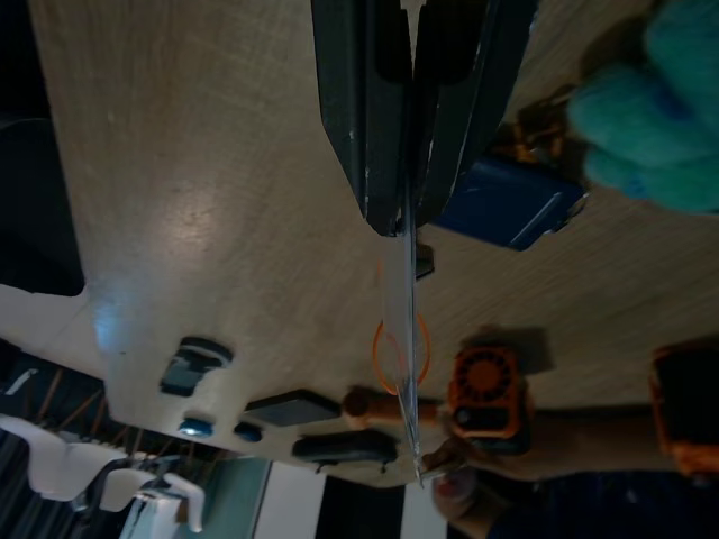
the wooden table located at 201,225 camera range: 32cm.
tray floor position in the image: Not in this picture.
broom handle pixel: Not in view.
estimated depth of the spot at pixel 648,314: 33cm.
